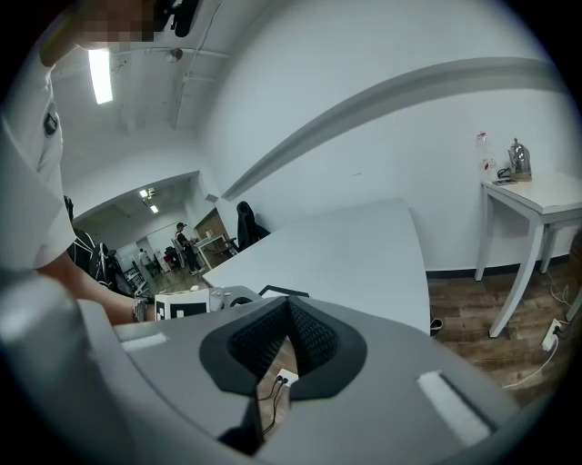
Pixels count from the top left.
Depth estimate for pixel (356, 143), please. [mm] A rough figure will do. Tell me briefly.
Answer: Somewhere near 837 mm.
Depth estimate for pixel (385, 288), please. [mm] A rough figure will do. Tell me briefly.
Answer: Somewhere near 273 mm.
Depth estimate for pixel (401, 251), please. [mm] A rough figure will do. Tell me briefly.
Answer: Somewhere near 358 mm.
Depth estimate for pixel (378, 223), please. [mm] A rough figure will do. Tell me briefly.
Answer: Somewhere near 591 mm.
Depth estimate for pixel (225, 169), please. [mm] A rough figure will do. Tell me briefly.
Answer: Somewhere near 1811 mm.
